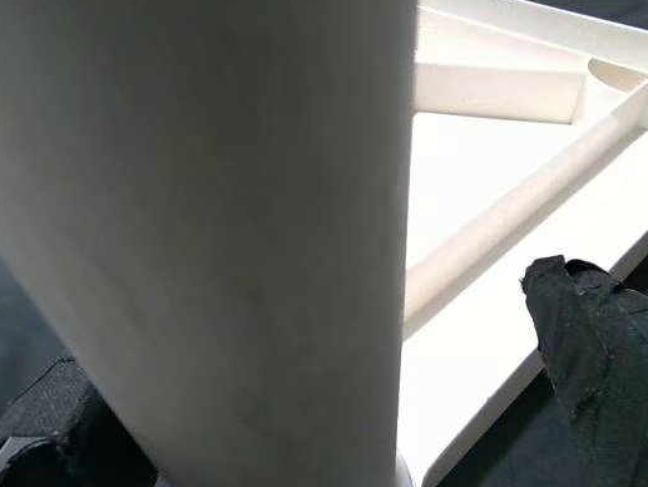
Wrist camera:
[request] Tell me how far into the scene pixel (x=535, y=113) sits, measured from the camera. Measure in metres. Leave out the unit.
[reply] 0.308
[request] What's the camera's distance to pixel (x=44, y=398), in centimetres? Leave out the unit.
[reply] 6.7
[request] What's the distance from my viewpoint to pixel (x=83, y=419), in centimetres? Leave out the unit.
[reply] 6.4
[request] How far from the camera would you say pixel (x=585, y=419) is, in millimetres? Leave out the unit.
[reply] 79
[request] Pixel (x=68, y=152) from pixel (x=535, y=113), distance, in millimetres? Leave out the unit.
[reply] 314
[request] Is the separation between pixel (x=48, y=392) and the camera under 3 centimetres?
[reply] No.
